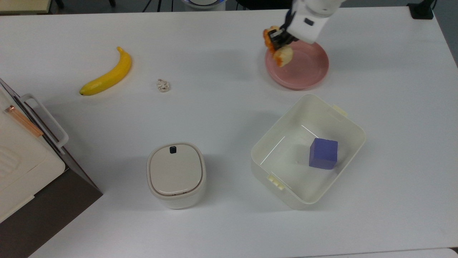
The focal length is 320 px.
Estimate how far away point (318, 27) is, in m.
0.665
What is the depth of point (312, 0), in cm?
63.6
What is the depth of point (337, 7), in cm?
64.9
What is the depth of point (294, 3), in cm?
67.9
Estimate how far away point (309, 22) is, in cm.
66.1
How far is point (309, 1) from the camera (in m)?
0.641
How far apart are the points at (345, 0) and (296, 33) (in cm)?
11.1
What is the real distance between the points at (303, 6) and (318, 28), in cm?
5.5
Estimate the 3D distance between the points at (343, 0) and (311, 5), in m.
0.062
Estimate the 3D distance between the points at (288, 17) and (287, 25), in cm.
1.8
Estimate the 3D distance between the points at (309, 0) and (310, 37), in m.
0.073
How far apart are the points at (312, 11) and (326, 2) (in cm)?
3.7
